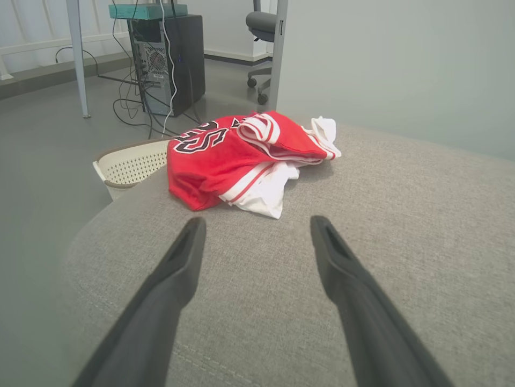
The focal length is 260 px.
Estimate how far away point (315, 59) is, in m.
0.73
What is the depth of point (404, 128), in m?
0.73
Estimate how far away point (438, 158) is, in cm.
38.6
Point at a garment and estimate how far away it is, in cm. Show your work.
Position in the image: (240, 156)
Edge pixels: (248, 211), (258, 113)
Apparent size = sqrt((258 - 248)**2 + (211 - 113)**2) = 99 px
Actual size ~ 11.1 cm
Distance = focal length * actual size / apparent size = 260 * 11.1 / 99 = 29.2 cm
